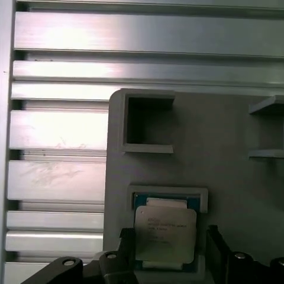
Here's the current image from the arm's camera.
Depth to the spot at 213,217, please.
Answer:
17.3 centimeters.
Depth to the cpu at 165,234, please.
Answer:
15.9 centimeters.
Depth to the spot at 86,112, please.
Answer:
19.0 centimeters.
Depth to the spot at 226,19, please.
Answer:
18.6 centimeters.
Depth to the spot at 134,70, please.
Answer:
18.9 centimeters.
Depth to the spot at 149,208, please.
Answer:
16.2 centimeters.
